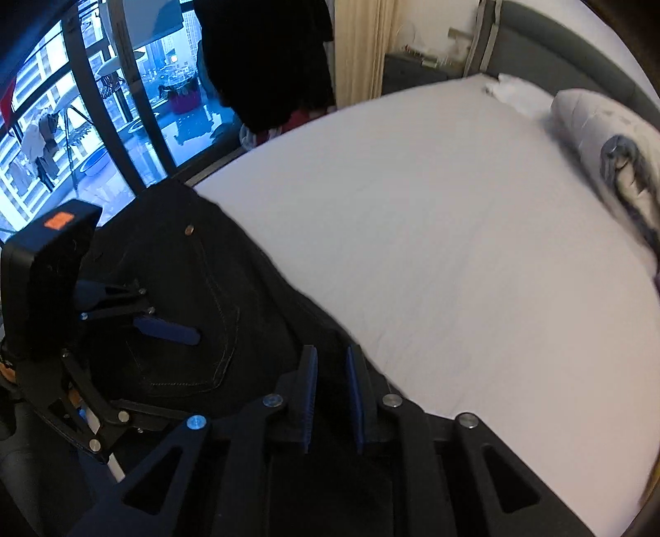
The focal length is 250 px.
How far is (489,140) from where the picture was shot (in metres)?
0.40

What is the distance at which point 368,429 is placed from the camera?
0.07 meters

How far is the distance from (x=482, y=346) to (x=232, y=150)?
1670mm

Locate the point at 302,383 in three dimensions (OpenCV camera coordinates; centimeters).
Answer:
(-0.9, 3.5, 8.8)

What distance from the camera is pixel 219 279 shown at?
0.674 ft

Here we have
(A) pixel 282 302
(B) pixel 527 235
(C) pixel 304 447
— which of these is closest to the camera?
(C) pixel 304 447

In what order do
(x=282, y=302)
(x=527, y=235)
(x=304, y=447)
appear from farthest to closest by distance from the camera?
(x=527, y=235), (x=282, y=302), (x=304, y=447)

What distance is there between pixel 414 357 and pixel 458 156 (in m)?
0.35

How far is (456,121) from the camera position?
430 millimetres

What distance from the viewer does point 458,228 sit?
26.5cm

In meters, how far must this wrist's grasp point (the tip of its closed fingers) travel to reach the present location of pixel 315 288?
0.10

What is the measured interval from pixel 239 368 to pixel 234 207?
191 mm

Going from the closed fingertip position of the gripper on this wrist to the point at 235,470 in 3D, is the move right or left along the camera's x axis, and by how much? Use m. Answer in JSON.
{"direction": "left", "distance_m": 0.024}

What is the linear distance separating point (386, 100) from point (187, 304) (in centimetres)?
57.9

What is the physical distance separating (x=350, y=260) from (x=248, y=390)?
146 millimetres

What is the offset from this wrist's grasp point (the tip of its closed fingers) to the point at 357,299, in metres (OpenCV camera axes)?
(0.024, -0.026, 0.090)

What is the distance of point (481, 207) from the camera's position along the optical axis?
0.933 ft

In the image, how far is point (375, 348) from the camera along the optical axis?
0.20 m

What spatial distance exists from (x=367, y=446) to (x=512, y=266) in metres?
0.28

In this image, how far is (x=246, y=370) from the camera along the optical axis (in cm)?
17.1

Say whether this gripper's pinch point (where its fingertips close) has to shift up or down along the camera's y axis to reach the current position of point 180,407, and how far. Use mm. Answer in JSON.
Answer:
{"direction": "down", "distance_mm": 56}

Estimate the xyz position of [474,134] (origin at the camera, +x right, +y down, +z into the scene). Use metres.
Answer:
(0.310, -0.324, 0.403)

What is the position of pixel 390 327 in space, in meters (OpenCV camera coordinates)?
(0.053, 0.034, 0.207)

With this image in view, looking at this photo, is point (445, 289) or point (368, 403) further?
point (445, 289)

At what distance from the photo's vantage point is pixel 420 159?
33.1 centimetres

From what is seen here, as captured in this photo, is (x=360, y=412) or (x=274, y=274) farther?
(x=274, y=274)

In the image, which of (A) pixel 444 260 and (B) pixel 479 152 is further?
(B) pixel 479 152
